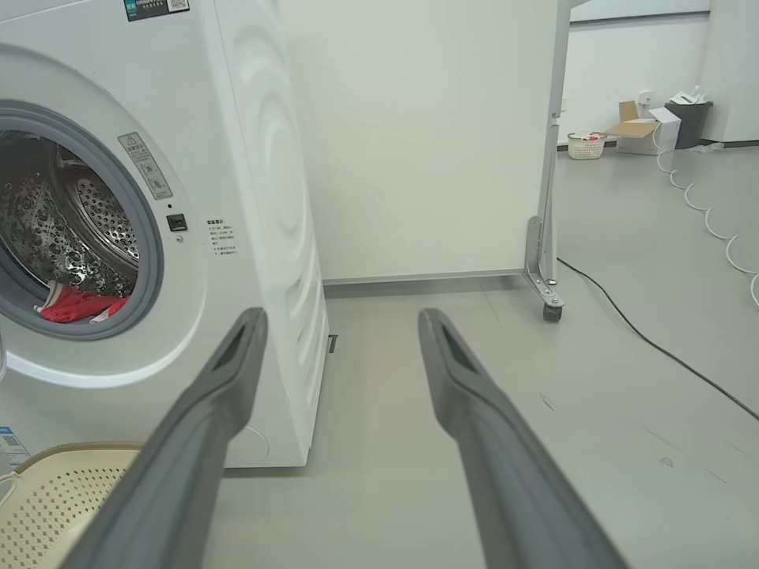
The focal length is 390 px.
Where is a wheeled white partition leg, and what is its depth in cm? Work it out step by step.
Position in the image: (534, 246)
Edge pixels: (527, 226), (552, 321)
Size in pixels = sqrt((552 - 527)^2 + (321 - 226)^2) = 98 px
Physical size: about 25.9 cm
Distance from the camera = focal length * physical size / size in pixels = 390 * 25.9 / 98 = 103.1 cm
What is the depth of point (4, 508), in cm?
52.4
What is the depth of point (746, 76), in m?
2.02
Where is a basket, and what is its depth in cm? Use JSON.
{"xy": [62, 480], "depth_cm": 59.6}
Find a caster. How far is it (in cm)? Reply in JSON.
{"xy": [551, 310], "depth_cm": 97.1}
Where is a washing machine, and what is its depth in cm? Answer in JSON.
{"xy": [80, 123], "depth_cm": 42.1}
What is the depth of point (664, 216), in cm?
148.1
